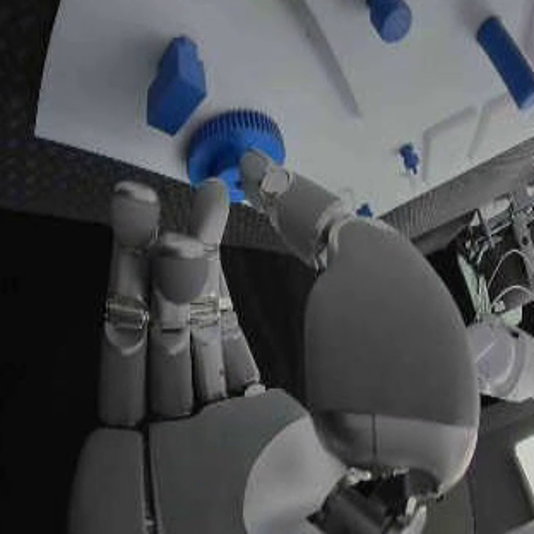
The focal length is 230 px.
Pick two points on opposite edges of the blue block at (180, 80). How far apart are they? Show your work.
Real span ≈ 3.1 cm
Edge pixels: (162, 133), (194, 43)
Span in the image = √((194 − 162)² + (133 − 43)²) = 96 px
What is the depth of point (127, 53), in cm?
6.7
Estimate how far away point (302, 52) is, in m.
0.087
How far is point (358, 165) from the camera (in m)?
0.189
